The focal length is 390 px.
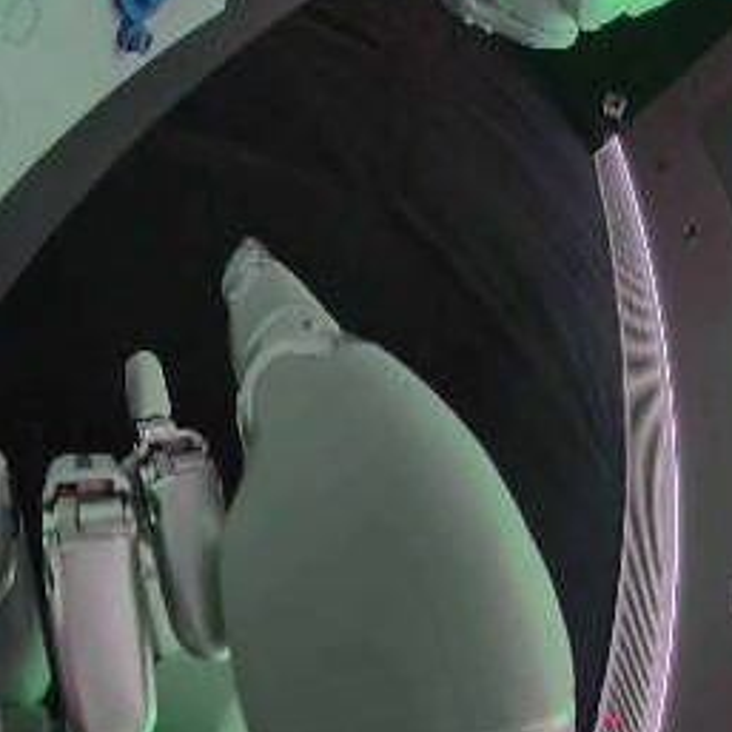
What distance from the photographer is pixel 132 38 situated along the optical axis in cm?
20.1

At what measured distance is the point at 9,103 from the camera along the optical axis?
5.24 inches

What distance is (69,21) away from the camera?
0.146m

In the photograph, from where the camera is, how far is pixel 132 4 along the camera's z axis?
18.1 centimetres
